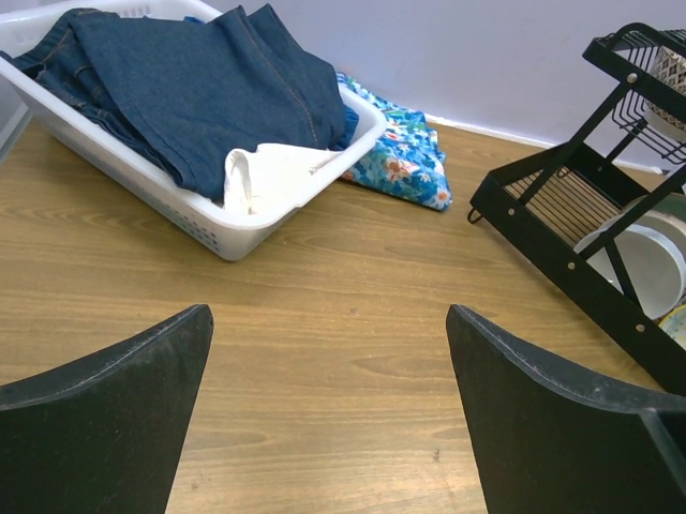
* **required lateral move for the white laundry basket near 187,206:** Left.
* **the blue floral cloth near 403,166 side relative to gripper (left/right):** Right.
* **gripper advance to level with the white laundry basket:** 0.162 meters.
* **tool tip to the blue floral cloth near 403,166 along axis:** 0.350 meters.
